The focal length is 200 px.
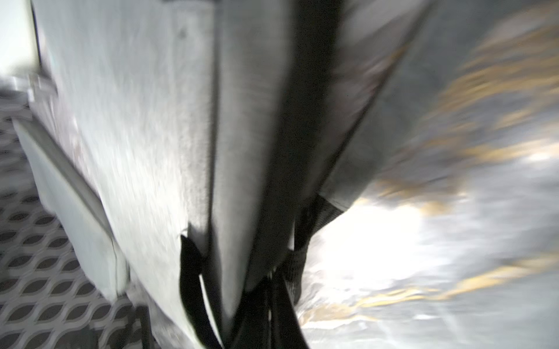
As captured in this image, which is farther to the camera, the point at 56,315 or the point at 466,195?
the point at 56,315

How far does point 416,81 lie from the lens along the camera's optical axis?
0.080 m

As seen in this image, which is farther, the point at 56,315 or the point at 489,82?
the point at 56,315

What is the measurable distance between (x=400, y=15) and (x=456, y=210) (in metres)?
0.081

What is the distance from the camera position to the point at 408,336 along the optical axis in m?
0.123

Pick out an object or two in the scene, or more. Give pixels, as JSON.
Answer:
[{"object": "black strap", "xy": [315, 217]}]

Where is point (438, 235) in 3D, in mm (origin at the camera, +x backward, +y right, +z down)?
(-96, 80, 29)

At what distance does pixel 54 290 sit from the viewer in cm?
55.1

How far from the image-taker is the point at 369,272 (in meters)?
0.122

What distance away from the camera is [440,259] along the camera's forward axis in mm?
99

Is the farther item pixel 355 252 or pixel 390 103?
pixel 355 252

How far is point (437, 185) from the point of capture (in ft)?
0.292

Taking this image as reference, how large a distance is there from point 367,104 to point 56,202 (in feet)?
2.604

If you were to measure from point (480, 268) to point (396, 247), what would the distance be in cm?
3.4

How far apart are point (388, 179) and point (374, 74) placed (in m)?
0.047

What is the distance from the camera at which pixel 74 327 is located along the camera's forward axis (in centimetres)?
52.6

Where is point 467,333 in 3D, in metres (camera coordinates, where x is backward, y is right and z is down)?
(-0.104, 0.103, 0.079)

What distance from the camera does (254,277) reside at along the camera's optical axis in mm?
87
